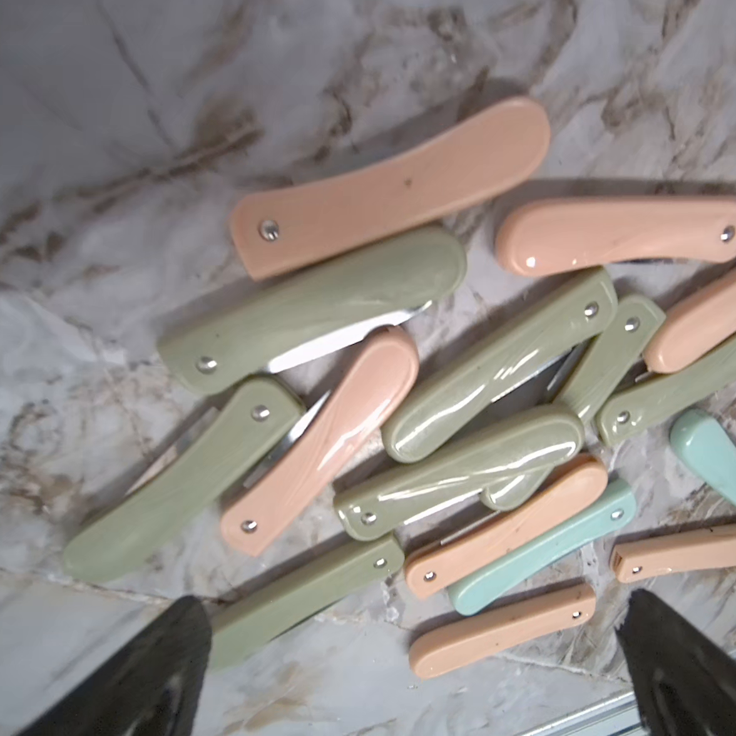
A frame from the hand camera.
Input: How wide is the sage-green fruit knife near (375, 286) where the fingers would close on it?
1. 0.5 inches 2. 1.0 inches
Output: 2
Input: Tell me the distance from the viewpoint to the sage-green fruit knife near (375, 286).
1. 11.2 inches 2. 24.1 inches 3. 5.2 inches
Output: 3
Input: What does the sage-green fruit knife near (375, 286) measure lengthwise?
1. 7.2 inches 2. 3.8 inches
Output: 2
